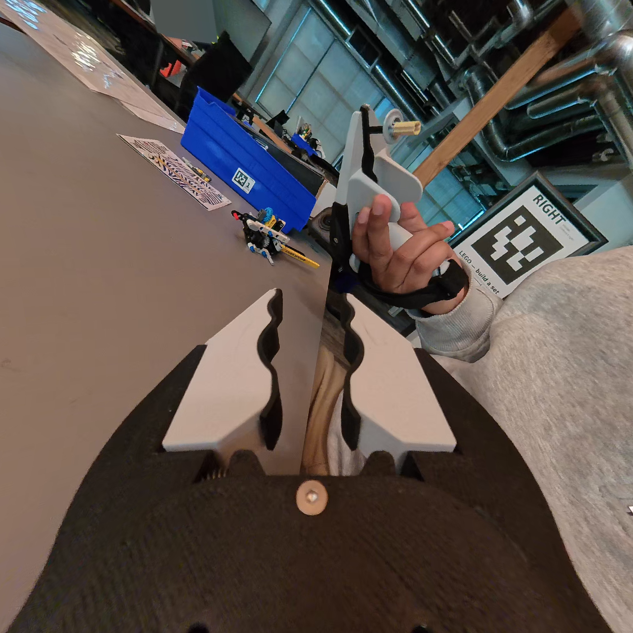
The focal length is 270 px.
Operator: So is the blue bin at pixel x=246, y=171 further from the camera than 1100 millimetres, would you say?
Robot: Nope
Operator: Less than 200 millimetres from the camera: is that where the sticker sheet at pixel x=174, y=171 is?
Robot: Nope
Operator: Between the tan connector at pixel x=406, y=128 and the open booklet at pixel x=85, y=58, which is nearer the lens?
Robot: The tan connector
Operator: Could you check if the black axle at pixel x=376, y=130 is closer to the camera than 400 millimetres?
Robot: Yep
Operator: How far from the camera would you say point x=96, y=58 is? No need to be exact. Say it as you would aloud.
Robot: Five hundred twenty-two millimetres
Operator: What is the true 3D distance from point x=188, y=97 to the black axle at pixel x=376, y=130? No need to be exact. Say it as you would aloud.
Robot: Two thousand five hundred fifty-six millimetres
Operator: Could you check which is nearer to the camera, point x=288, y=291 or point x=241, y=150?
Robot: Point x=288, y=291
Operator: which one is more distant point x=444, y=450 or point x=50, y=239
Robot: Point x=50, y=239
